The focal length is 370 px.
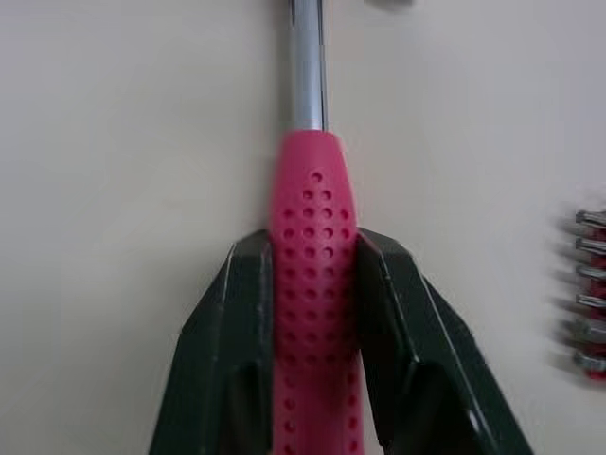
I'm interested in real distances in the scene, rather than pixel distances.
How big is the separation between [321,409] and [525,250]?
0.226 ft

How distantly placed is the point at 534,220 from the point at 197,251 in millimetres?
92

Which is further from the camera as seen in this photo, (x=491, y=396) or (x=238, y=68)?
(x=238, y=68)

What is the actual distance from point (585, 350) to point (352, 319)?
2.57 inches

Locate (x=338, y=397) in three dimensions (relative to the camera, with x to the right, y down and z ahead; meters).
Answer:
(0.008, 0.037, 0.080)

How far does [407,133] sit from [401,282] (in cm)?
5.1

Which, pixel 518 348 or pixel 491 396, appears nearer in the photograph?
pixel 491 396

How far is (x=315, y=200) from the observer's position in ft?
0.275

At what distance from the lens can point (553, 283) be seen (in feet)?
0.325

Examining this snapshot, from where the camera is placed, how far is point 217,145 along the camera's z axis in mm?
99

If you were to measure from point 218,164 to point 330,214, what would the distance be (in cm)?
3.5

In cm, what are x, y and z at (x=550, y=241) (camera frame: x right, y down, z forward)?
(6.8, 0.4, 10.1)

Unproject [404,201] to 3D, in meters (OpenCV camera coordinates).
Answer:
(0.026, -0.007, 0.097)

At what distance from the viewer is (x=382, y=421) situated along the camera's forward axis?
66 millimetres

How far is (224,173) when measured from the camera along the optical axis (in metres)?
0.098

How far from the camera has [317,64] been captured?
0.097 m

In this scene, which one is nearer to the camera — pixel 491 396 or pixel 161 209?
pixel 491 396

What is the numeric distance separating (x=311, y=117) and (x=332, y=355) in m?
0.057

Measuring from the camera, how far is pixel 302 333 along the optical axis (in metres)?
0.080

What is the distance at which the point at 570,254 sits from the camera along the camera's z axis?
10.1cm

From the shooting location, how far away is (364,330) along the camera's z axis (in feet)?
0.253
